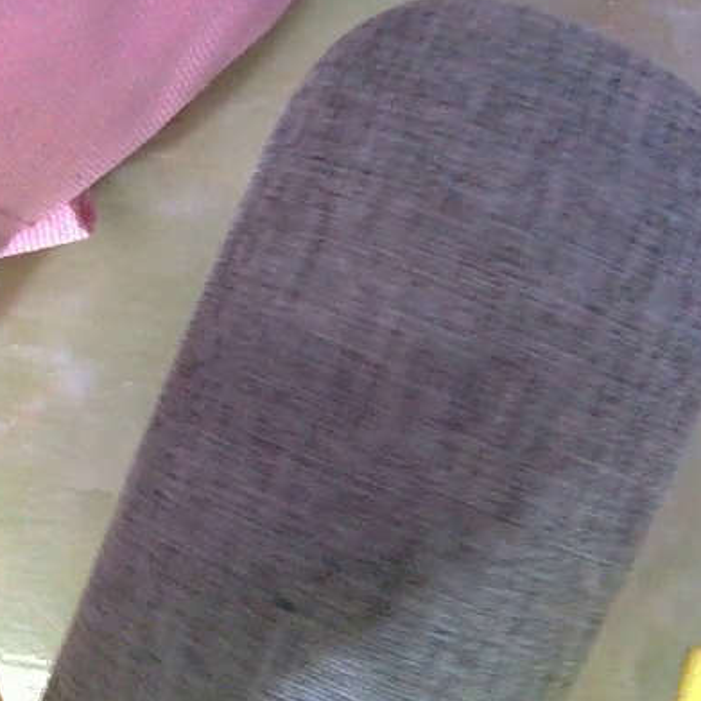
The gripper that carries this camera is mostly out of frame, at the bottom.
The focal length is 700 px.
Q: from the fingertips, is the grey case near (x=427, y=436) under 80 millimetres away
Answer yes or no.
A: yes
